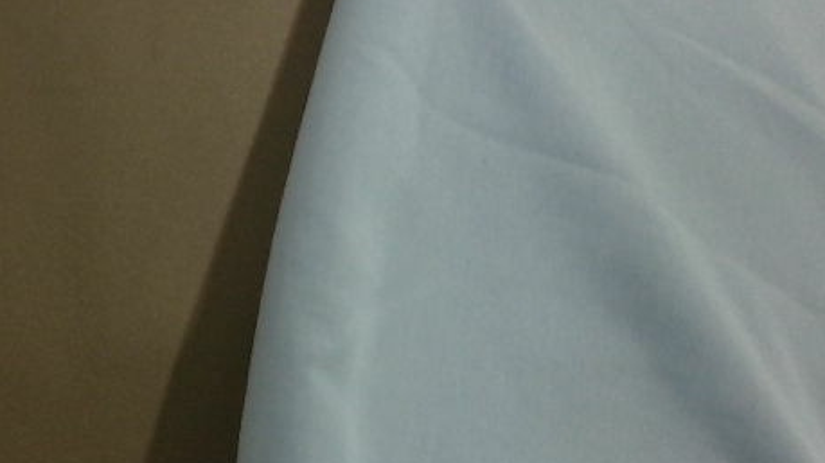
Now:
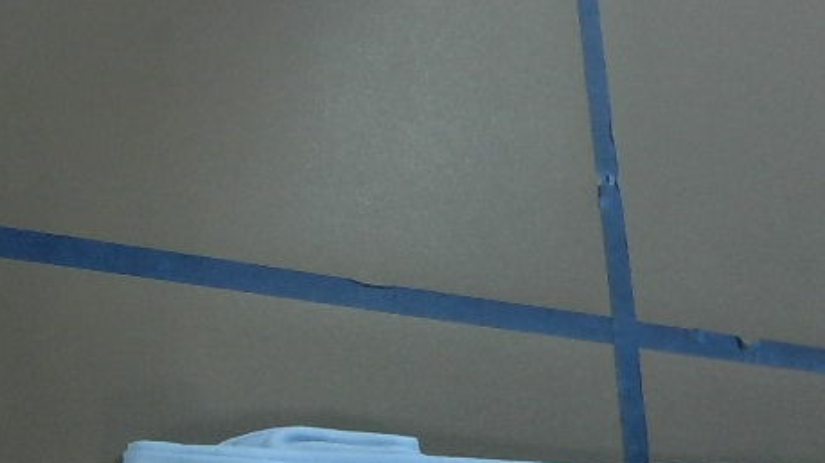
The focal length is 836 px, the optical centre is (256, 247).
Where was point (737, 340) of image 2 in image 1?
out of view
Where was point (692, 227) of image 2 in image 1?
out of view
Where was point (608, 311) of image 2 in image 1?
out of view
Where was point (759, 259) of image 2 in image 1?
out of view
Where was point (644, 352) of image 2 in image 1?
out of view
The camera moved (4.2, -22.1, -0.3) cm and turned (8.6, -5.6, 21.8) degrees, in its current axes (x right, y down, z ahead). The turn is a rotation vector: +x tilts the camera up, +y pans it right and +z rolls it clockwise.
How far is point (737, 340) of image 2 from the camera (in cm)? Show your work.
In image 1: out of view, so can't triangulate
Estimated depth ≈ 31.0 cm
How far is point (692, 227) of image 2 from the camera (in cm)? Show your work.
In image 1: out of view, so can't triangulate
Estimated depth ≈ 32.3 cm
